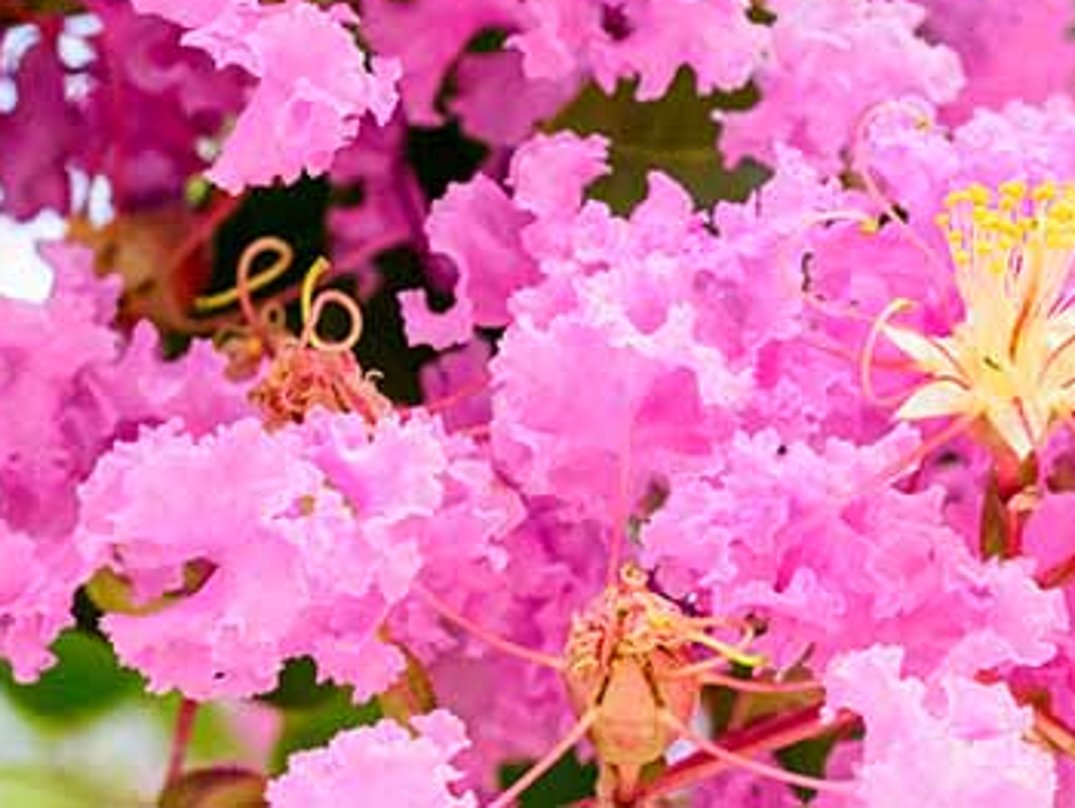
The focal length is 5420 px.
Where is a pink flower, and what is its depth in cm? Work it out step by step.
Location: (281, 545)
Edges: (90, 566), (508, 496)
Apparent span = √((508 − 90)² + (566 − 496)²) = 424 px
True span ≈ 2.9 cm
Distance from the camera = focal length × true span ÷ apparent span = 5420 × 2.9 ÷ 424 = 37.1 cm
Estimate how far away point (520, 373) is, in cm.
38.1
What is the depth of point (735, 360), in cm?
38.5
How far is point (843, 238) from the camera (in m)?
0.40
